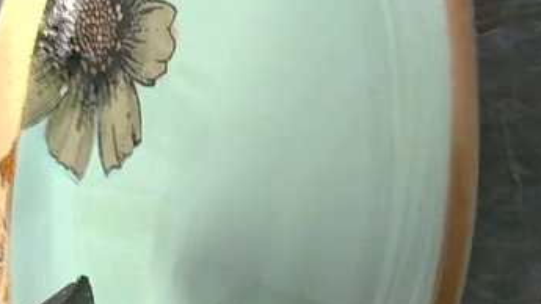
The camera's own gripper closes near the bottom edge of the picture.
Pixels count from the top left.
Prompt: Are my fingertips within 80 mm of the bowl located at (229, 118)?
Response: yep

